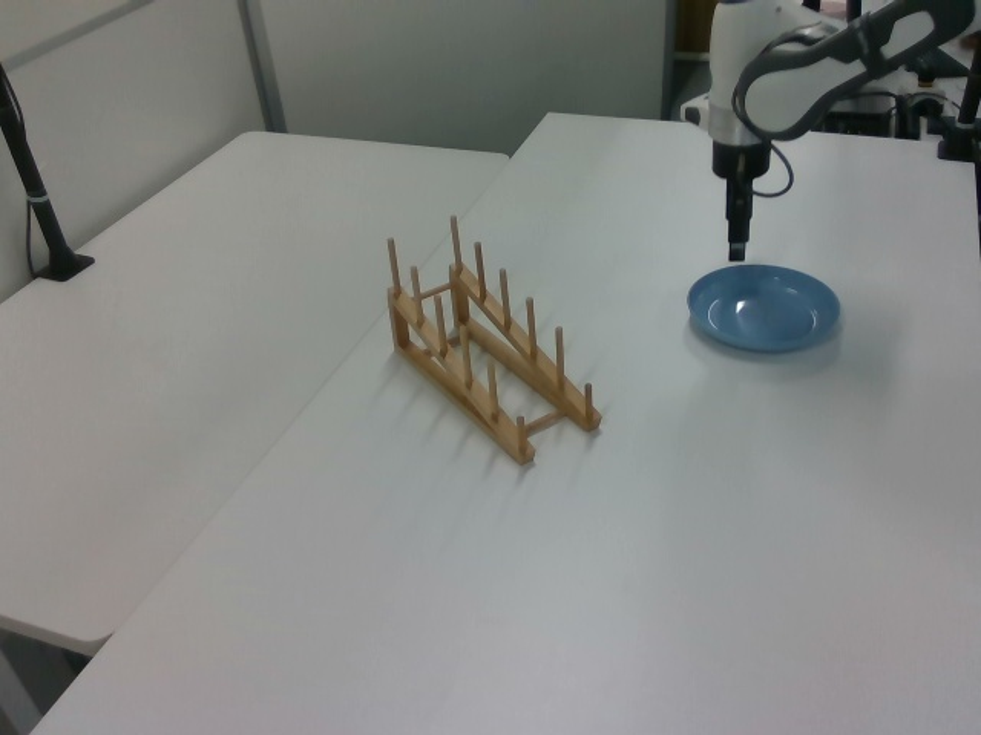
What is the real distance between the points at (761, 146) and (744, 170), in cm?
3.7
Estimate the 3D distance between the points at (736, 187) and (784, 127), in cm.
19.1
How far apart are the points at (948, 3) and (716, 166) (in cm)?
37.0
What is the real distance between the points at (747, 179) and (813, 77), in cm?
23.3
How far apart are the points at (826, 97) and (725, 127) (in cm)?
18.6
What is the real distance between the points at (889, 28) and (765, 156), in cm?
28.5
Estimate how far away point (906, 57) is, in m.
0.96
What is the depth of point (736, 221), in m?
1.23
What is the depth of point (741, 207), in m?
1.22
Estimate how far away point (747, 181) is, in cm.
123.2
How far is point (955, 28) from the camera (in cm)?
92.5
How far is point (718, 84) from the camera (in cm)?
116.8
